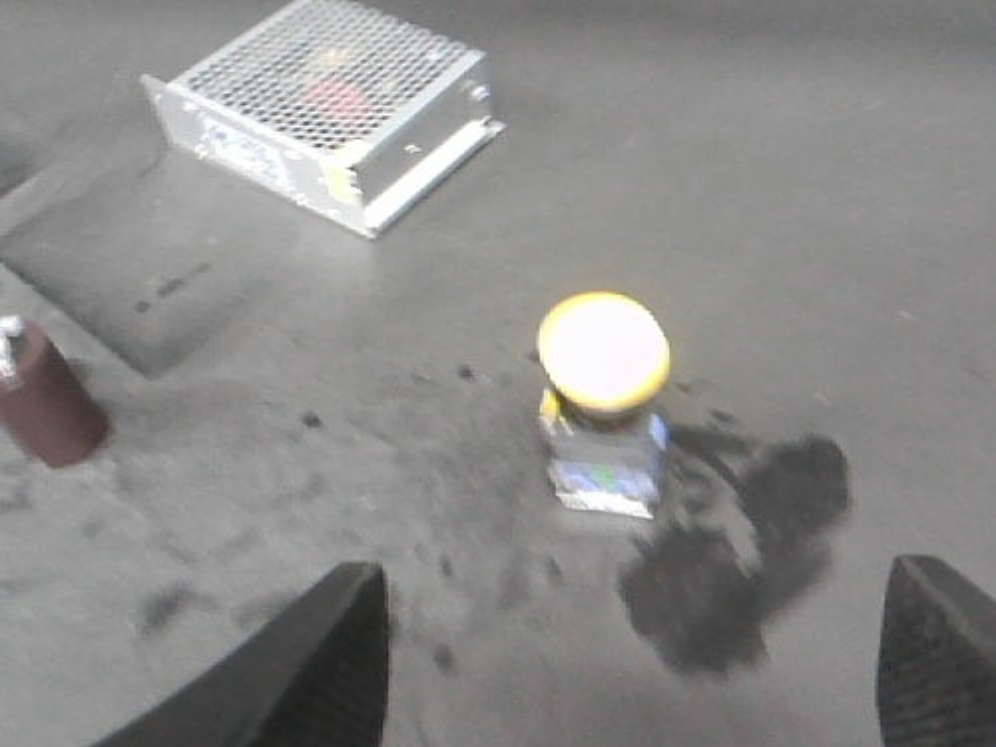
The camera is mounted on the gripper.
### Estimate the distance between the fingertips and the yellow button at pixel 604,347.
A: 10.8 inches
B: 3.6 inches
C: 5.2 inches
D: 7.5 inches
D

